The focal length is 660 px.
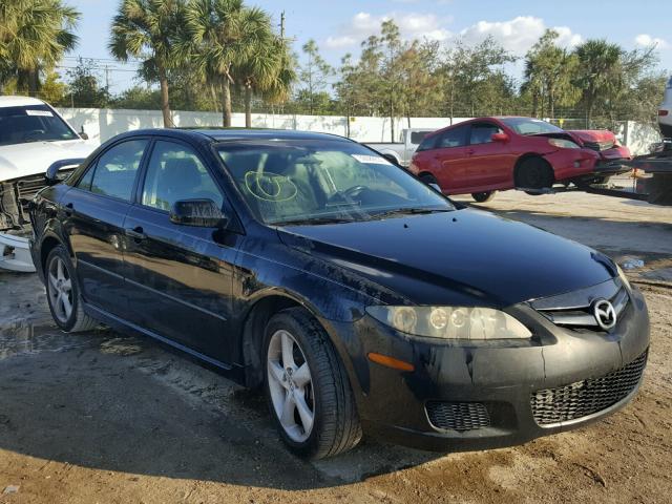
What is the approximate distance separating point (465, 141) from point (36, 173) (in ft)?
24.0

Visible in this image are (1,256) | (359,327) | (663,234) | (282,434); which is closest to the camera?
(359,327)

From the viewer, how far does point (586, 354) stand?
2.68 metres

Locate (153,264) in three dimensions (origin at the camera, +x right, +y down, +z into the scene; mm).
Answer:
(-1059, 70, 3826)

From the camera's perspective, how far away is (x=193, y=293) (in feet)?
11.7

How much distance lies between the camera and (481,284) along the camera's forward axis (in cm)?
275

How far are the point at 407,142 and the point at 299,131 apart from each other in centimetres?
1680

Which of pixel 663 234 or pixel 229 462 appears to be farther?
pixel 663 234

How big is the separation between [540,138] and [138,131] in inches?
315

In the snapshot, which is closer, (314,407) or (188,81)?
(314,407)

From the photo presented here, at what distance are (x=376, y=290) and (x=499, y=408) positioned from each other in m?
0.67

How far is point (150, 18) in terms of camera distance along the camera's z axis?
25.1m

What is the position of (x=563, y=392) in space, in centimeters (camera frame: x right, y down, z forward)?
(93, 57, 270)

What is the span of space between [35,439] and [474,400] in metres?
2.23

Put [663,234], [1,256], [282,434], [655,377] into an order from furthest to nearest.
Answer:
[663,234] → [1,256] → [655,377] → [282,434]

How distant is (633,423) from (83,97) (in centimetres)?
3106

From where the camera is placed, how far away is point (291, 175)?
3.84 metres

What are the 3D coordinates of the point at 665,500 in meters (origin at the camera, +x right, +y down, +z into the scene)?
(1.36, 1.02, 2.72)

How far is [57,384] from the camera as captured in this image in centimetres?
407

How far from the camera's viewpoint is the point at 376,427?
271 cm

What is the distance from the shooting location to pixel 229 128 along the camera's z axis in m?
4.40

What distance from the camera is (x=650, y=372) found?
4109mm

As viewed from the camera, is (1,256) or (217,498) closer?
(217,498)
